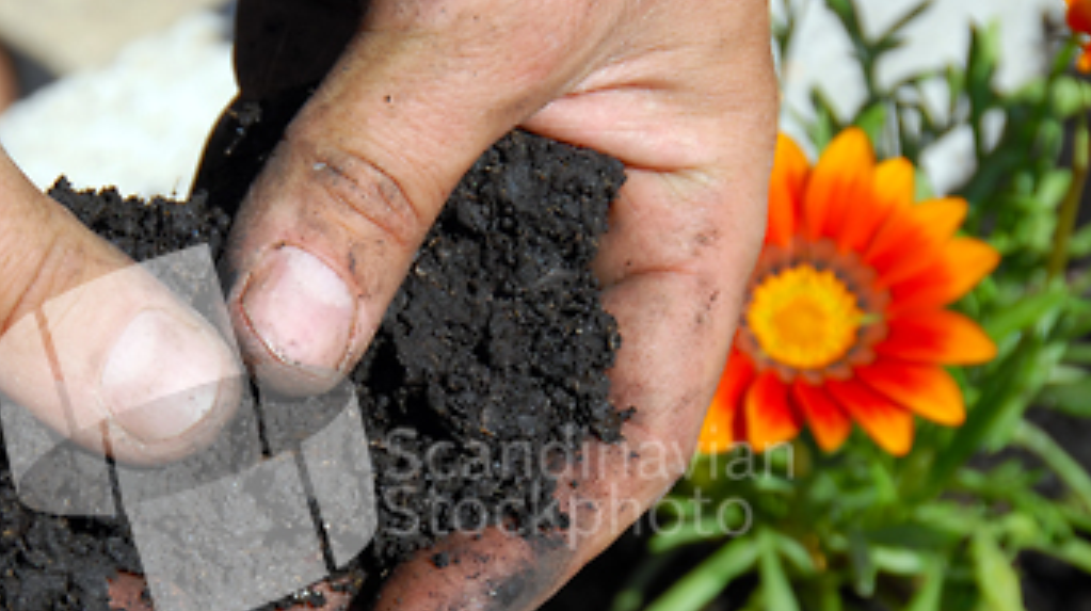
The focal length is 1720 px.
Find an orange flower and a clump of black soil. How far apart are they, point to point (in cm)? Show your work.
Orange flower: at (849, 308), depth: about 32.1 cm
Clump of black soil: at (417, 398), depth: about 27.8 cm
Gap in the image plane: about 8.4 cm
Depth gap = 32.1 - 27.8 = 4.3 cm
Distance = sqrt(gap in the image plane^2 + depth gap^2) = sqrt(8.4^2 + 4.3^2) = 9.4 cm
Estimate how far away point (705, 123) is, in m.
0.30
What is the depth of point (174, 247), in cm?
27.1
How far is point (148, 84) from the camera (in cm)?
41.6
